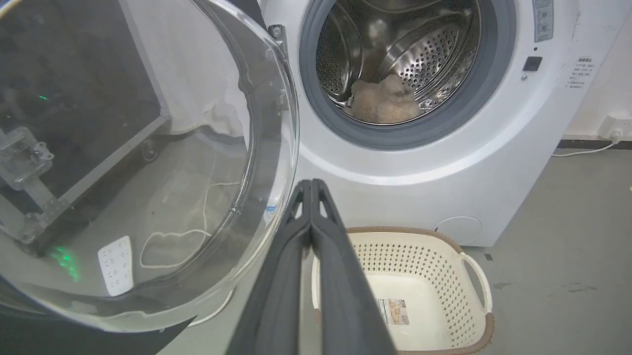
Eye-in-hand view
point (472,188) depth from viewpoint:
0.510 metres.
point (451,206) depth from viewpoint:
0.547 metres.
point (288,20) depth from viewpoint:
0.379 metres.
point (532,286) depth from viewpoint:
0.561 metres.
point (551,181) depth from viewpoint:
0.838 metres.
